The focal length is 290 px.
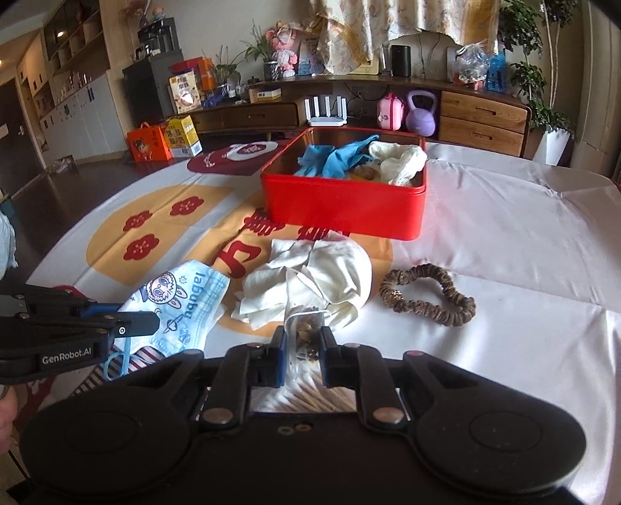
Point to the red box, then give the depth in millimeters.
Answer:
(341,206), 291 millimeters

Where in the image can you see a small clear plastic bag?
(304, 329)

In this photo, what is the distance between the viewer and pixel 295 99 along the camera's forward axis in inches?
61.61

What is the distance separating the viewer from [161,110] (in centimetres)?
188.1

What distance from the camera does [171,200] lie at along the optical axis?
0.424m

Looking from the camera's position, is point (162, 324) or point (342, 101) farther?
point (342, 101)

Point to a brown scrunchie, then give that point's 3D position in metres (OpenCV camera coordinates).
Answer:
[427, 291], at (0.104, 0.023, 0.230)

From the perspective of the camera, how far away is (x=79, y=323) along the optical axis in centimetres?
13.0

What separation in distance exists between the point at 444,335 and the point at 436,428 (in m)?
0.173

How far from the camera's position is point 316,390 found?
0.547 ft

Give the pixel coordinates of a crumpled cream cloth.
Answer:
[310,280]

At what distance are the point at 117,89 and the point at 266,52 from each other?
157.7cm

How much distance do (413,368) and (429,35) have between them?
1.924 metres

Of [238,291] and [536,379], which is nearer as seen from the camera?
[536,379]

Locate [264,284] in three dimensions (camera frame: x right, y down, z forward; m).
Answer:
(-0.032, 0.016, 0.231)

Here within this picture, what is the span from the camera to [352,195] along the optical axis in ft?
0.910

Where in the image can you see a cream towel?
(400, 159)

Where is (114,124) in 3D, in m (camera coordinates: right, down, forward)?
(-1.892, -1.394, 2.166)

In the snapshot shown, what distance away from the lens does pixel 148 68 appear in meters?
1.626

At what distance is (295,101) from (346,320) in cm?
167.4

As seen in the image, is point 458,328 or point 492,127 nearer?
point 458,328

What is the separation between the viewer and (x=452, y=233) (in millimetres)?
292
